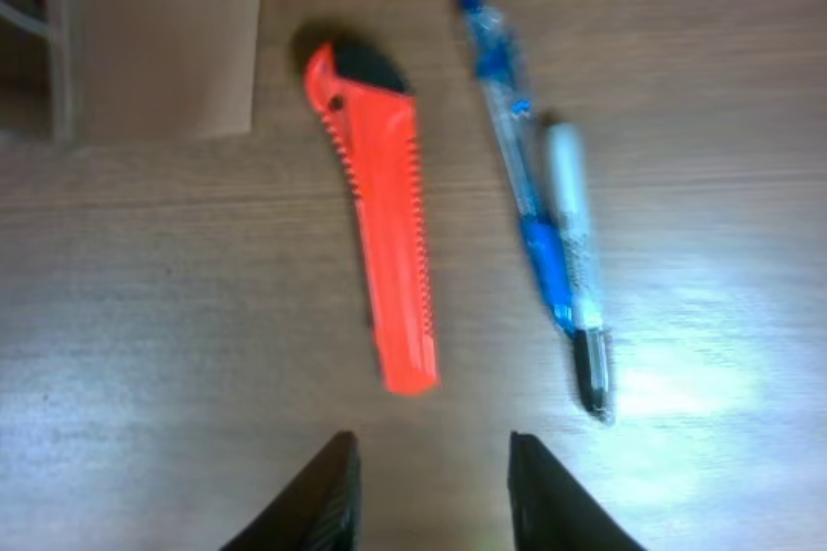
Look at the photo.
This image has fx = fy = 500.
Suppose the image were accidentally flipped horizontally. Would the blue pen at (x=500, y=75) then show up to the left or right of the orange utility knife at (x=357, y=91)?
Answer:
Left.
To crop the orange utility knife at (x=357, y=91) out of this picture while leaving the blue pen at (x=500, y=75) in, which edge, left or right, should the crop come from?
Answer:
Left.
